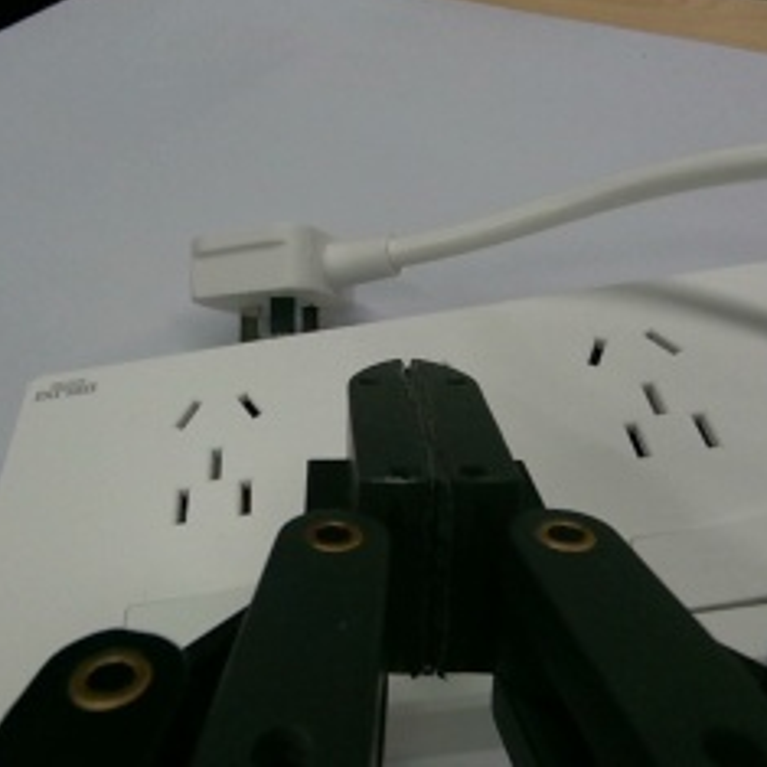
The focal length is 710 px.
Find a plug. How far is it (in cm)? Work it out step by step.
Location: (272, 269)
Opposite edges: (193, 292), (390, 264)
Apparent size = √((390 - 193)² + (292 - 264)²) = 199 px
True size ≈ 4.9 cm
Distance from the camera = focal length · true size / apparent size = 710 · 4.9 / 199 = 17.5 cm
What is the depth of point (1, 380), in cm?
20.6
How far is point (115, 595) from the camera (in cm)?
12.7
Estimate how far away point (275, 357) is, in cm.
16.0
